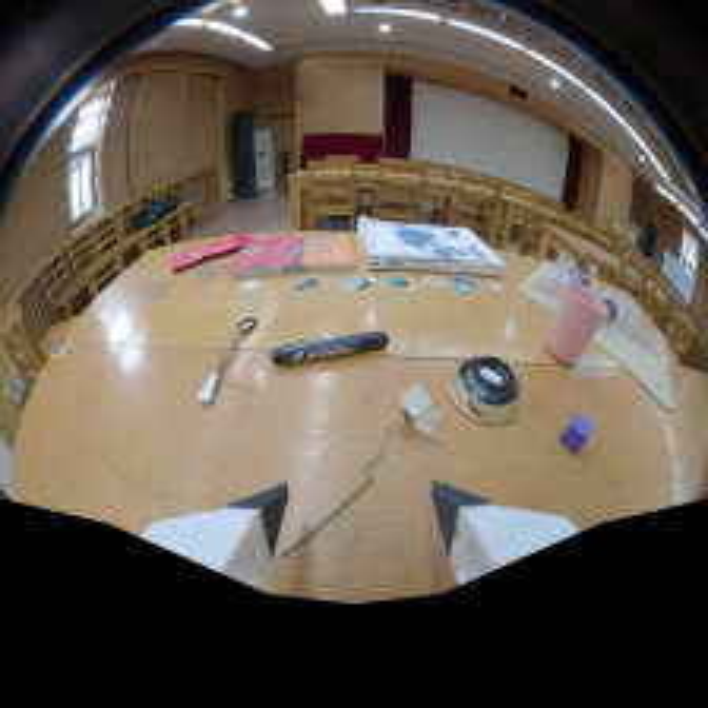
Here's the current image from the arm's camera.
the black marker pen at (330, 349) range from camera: 31.2 cm
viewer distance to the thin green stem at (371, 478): 21.6 cm
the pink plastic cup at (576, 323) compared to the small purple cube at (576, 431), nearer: the small purple cube
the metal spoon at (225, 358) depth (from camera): 30.6 cm
